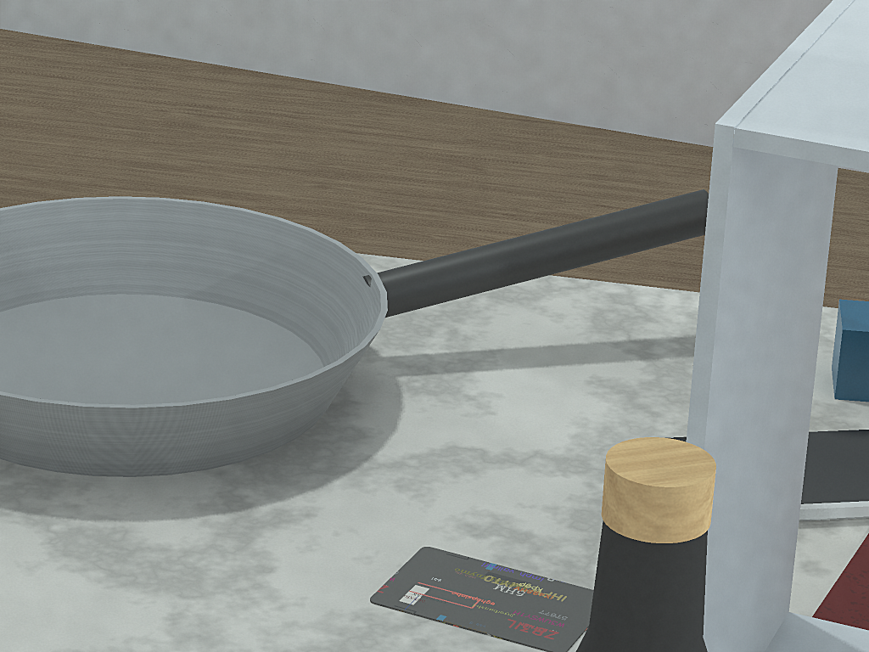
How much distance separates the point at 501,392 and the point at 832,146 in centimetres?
45.8

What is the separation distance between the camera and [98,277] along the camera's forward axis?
4.731 feet

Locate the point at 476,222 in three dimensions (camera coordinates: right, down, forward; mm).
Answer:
(58, -144, 4069)

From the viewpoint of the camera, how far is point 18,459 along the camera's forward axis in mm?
1277

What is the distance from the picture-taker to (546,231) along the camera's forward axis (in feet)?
4.576

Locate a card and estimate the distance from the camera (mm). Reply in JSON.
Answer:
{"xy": [489, 599], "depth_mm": 1189}

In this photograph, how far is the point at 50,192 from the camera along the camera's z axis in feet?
13.436

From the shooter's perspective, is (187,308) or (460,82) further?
(460,82)

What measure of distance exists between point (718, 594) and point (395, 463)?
276 mm

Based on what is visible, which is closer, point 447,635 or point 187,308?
point 447,635

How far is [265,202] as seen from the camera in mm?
4098

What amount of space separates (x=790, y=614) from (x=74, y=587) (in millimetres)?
289

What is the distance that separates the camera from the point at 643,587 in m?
0.794

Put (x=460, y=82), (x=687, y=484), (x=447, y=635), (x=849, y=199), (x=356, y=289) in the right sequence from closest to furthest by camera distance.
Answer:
(x=687, y=484), (x=447, y=635), (x=356, y=289), (x=849, y=199), (x=460, y=82)

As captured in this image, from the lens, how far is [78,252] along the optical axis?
4.727 feet

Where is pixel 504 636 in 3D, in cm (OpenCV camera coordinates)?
(2.8, 12.3, 116.3)

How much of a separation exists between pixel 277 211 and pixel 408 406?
2.731 metres

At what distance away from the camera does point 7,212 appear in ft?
4.686
